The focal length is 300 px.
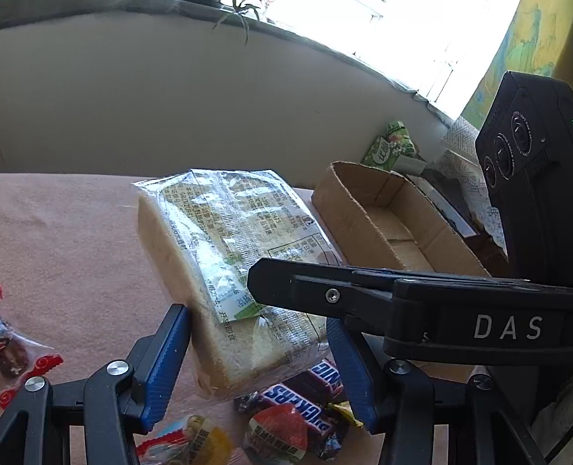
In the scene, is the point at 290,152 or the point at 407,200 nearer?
the point at 407,200

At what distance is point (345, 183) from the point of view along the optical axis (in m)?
0.401

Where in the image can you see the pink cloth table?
(22,239)

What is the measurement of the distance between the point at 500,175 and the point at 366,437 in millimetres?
198

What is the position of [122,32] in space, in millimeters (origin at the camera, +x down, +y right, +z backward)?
(-405, -317, -427)

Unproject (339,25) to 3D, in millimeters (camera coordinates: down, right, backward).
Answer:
(-1113, 316, -1313)

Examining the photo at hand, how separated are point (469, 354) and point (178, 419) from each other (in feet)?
0.542

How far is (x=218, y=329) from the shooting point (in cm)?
10.2

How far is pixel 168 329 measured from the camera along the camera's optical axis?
9.1 centimetres

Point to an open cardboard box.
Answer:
[361,200]

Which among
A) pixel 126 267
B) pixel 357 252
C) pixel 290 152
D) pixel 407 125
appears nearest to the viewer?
pixel 126 267

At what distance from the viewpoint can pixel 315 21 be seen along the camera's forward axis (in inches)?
49.11

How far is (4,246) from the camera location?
0.525ft

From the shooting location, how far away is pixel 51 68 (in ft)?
1.295

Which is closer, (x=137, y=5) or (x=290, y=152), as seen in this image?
(x=137, y=5)

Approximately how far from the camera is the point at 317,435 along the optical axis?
0.155 m

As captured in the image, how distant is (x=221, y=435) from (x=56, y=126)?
68.9cm

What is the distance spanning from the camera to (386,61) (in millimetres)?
1597

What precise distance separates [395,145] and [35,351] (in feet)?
3.158
